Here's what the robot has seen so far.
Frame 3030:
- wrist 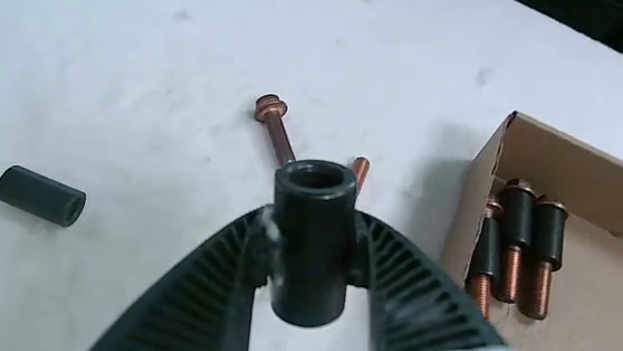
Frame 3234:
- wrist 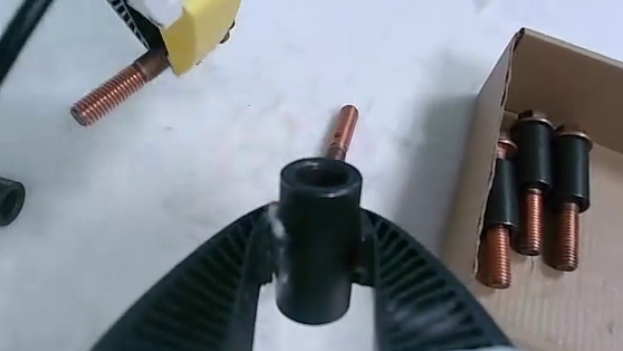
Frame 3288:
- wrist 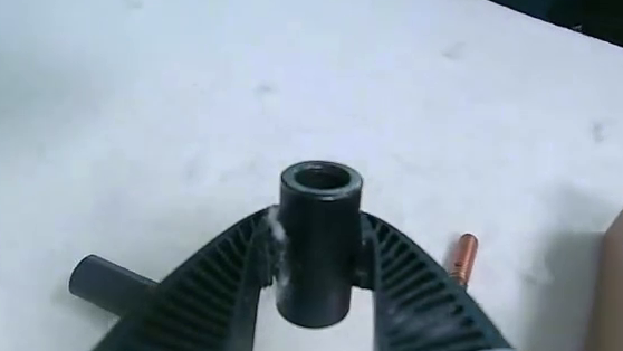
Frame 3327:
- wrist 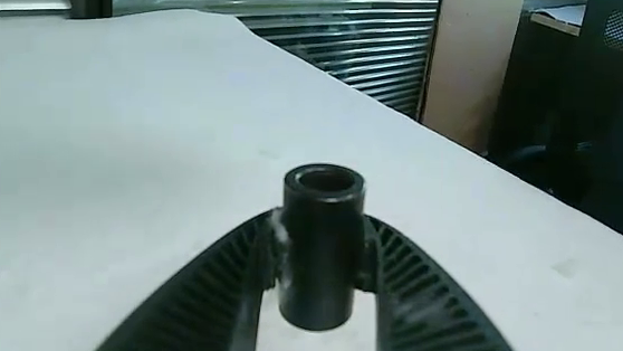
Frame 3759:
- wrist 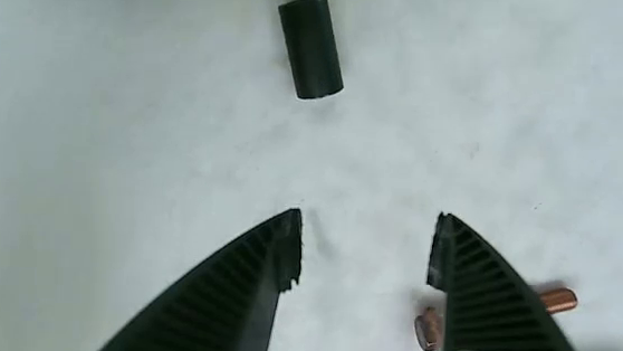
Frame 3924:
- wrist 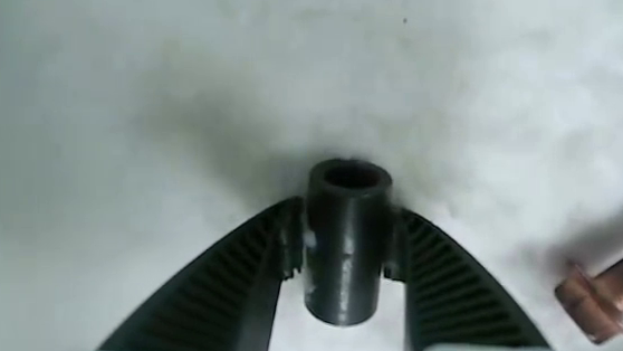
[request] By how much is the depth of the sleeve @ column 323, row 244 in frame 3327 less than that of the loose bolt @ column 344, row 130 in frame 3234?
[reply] 12.7 centimetres.
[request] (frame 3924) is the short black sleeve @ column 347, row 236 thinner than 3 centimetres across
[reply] Yep.
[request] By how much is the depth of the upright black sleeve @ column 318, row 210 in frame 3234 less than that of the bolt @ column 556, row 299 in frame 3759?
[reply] 11.4 centimetres.
